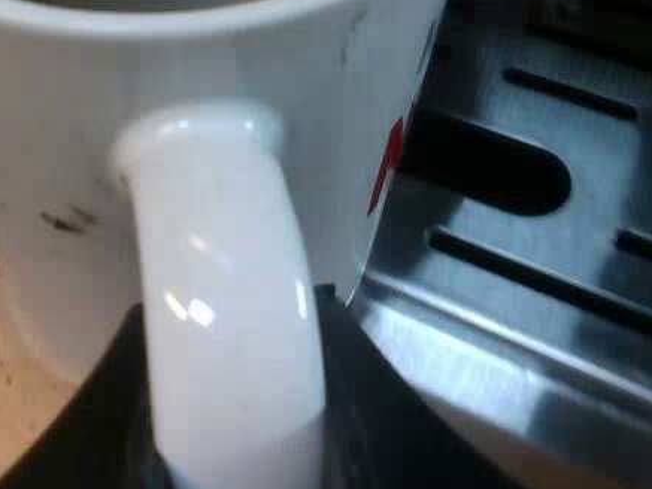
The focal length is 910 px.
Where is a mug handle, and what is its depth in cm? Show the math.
Position in the image: (233, 345)
Endpoints: (146, 319), (312, 292)
Span in the image = √((312 − 146)² + (319 − 292)²) = 168 px
Physical span ≈ 1.6 cm
Depth = focal length × physical span / span in the image = 910 × 1.6 / 168 = 8.7 cm
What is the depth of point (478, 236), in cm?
19.1
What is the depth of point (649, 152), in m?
0.201
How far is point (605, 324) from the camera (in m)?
0.178
